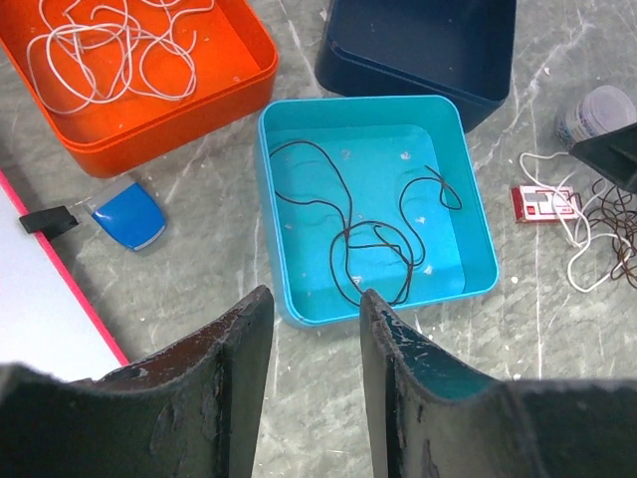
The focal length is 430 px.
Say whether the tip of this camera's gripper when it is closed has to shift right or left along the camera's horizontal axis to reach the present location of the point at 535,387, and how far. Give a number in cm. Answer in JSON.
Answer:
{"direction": "right", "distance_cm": 1.8}

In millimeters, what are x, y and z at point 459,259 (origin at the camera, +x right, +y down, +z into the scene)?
(138, 20, 415)

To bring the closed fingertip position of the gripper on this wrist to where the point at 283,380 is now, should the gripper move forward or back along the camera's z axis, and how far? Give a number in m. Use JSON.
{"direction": "forward", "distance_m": 0.208}

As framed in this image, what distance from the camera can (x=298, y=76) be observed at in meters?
0.43

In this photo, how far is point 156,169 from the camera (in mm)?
375

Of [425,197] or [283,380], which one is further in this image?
[425,197]

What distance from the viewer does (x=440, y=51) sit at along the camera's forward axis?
18.64 inches

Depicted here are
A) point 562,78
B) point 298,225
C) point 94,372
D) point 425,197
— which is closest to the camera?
point 94,372

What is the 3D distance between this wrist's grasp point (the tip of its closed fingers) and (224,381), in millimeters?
69

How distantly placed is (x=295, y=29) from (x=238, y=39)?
0.06 metres

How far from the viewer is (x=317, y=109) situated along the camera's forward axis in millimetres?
373

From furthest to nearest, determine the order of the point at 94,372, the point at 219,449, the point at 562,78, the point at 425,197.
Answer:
1. the point at 562,78
2. the point at 425,197
3. the point at 94,372
4. the point at 219,449

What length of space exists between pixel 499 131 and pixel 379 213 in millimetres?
180

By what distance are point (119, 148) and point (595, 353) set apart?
1.586 feet

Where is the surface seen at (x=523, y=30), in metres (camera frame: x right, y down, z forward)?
(0.249, -0.254, 0.511)

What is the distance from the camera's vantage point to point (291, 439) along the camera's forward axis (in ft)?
1.14

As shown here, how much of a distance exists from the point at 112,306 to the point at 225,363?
0.30m

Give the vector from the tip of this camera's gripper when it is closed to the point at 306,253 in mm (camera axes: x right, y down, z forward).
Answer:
(-10, -6, 234)

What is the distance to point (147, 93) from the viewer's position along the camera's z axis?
1.249ft

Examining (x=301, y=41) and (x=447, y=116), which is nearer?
(x=447, y=116)

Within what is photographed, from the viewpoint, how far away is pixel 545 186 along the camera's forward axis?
1.452ft

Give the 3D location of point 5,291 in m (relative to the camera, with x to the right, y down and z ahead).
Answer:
(-0.199, 0.033, 0.278)

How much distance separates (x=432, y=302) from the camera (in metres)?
0.34

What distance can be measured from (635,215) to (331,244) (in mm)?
369

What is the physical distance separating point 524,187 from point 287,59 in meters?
0.28

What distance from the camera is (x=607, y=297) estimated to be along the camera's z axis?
0.45 m

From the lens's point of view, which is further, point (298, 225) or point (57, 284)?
point (298, 225)
